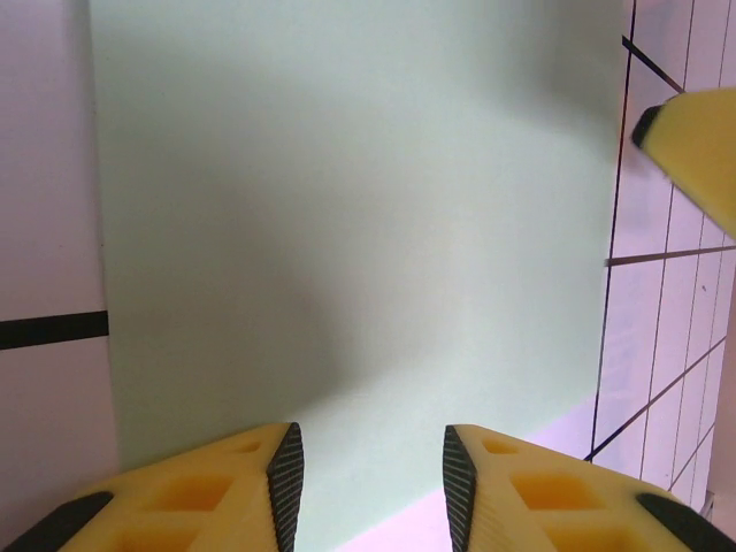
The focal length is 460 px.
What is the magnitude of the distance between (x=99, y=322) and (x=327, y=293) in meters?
0.04

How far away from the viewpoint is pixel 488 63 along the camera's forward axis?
0.13 meters

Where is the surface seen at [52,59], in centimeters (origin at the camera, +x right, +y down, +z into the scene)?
(-4.3, -3.0, 6.2)

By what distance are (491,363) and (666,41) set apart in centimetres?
21.5

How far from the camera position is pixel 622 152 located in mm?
216

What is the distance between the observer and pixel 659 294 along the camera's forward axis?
0.952ft

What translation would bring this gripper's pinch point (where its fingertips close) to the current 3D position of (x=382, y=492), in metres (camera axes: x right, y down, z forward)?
(0.003, 0.023, 0.028)

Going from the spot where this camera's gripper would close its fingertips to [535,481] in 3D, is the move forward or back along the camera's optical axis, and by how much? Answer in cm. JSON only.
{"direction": "back", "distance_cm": 2.4}

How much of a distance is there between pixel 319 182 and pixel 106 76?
0.137 ft

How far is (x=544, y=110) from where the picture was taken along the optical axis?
0.16m

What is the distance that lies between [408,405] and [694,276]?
1.108 feet

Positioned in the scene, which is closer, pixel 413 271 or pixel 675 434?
pixel 413 271

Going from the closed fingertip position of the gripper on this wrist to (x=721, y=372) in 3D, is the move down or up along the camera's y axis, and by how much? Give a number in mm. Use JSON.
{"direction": "down", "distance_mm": 70}

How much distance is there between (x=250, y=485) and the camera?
0.07 metres

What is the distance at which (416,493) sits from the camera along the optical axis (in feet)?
0.43

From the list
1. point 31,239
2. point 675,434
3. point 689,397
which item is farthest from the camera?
point 689,397

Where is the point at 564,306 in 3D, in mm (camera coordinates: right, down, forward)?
(82, 12, 189)

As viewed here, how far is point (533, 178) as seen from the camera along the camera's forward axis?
15.8 cm

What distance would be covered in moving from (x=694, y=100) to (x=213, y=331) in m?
0.12

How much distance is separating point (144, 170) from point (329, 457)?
0.07 metres

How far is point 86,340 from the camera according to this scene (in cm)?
6.9

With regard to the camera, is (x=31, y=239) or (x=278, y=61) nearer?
(x=31, y=239)

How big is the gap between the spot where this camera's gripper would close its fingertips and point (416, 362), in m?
0.04

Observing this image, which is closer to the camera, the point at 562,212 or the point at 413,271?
the point at 413,271

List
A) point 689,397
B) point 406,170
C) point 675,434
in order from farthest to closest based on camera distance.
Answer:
point 689,397 > point 675,434 > point 406,170

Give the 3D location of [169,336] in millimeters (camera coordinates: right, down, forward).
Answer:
(-34, 10, 78)

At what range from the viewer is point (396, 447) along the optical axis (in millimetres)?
123
